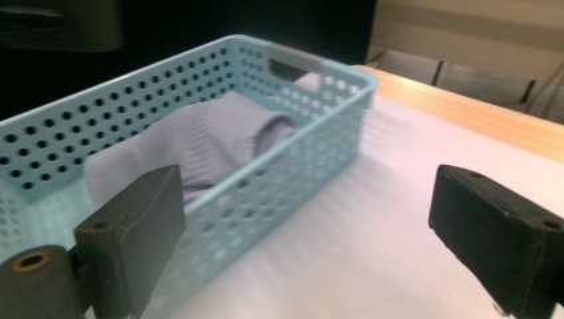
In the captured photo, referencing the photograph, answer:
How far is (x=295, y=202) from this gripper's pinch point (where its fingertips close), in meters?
0.132

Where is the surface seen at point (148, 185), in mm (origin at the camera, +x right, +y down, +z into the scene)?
(-37, 7, 79)

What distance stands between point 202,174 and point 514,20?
1296 mm

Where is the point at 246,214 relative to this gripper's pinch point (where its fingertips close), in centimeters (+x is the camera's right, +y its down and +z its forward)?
(-3.2, 3.1, 8.3)

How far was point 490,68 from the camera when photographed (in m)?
1.147

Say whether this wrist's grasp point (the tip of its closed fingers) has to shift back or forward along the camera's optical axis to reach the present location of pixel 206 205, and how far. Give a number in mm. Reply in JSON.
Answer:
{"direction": "forward", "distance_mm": 46}

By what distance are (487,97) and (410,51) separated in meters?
0.465

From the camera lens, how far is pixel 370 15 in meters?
1.053

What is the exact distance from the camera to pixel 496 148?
10.83 inches

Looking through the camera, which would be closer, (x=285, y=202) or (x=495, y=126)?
(x=285, y=202)

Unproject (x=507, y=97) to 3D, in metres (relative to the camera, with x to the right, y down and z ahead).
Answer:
(1.091, -0.297, 1.385)

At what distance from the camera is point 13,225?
227 mm

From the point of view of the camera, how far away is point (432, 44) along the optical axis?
124.4 cm

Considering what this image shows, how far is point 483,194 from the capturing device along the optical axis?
0.075m

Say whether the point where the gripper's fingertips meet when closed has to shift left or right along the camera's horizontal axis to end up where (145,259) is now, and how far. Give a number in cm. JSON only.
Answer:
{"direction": "left", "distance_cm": 4.2}

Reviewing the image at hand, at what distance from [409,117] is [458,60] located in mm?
1131

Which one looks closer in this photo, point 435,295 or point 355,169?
point 435,295

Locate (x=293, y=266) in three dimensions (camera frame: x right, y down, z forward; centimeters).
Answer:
(0.9, 7.9, 21.1)

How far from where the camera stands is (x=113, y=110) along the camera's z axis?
0.951 ft

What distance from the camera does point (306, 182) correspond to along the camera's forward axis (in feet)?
0.770

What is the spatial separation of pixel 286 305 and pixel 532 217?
0.162 meters

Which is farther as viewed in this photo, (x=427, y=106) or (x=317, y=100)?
(x=427, y=106)

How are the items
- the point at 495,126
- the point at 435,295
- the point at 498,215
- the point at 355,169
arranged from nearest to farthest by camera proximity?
the point at 498,215, the point at 435,295, the point at 355,169, the point at 495,126

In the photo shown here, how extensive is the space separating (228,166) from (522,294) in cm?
18.3

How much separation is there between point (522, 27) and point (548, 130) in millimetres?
992

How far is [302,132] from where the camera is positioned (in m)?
0.192

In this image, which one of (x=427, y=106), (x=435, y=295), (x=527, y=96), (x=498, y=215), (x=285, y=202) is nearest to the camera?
(x=498, y=215)
